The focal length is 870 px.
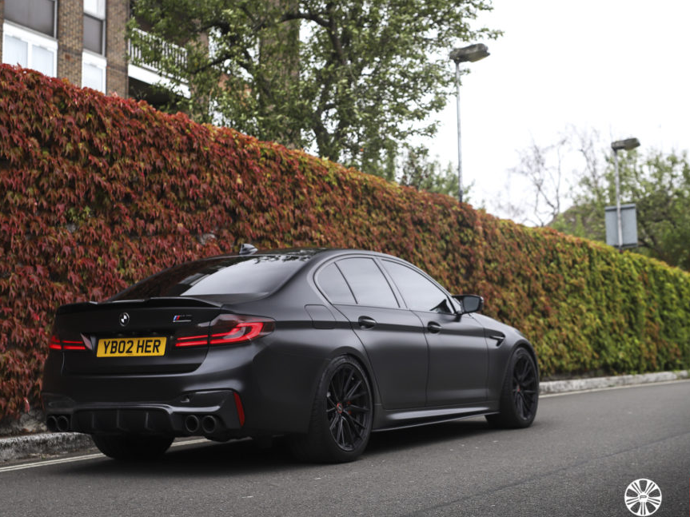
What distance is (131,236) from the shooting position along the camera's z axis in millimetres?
8625

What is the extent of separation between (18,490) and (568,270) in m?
13.7

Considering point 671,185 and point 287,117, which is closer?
point 287,117

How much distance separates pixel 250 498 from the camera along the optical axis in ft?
15.9

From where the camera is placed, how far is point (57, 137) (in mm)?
7859

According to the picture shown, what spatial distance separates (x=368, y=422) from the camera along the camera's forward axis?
20.9 ft

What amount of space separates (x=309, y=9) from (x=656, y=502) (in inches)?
771

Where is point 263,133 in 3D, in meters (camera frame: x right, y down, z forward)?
(-1.99, -3.05, 21.26)

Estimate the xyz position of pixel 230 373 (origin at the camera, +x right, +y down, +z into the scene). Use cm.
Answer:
(-71, 72, 540)

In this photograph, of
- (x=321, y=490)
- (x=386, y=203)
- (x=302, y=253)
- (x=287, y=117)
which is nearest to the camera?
(x=321, y=490)

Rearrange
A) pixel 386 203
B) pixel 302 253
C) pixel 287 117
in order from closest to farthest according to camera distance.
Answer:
pixel 302 253
pixel 386 203
pixel 287 117

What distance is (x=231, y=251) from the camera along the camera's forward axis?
9.62m

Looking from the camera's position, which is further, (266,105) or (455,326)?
(266,105)

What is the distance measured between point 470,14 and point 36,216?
18165 mm

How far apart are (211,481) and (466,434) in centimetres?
338

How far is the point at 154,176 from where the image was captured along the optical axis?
8.80 m

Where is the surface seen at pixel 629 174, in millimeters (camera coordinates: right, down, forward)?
(14661, -4322, 44971)

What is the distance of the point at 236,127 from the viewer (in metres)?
21.3

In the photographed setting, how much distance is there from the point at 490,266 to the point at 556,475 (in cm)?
947

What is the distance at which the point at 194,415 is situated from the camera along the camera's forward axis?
17.4 ft

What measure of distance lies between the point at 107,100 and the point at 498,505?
18.7 feet

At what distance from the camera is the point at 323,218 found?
36.3ft

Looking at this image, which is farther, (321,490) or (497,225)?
(497,225)
